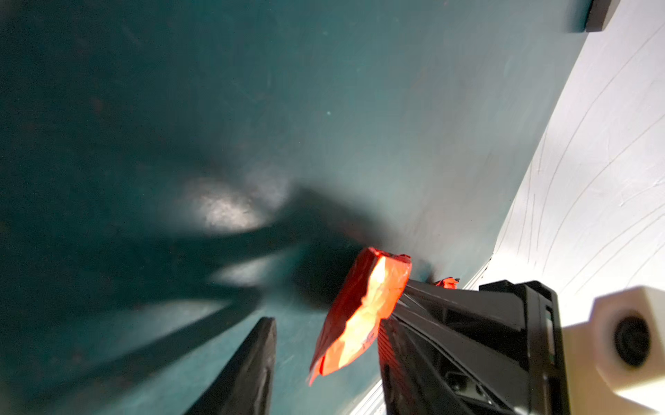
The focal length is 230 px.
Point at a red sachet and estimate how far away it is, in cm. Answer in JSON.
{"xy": [377, 277], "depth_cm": 10.2}
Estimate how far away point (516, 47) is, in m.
0.194
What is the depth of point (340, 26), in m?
0.079
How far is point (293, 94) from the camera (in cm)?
7.7
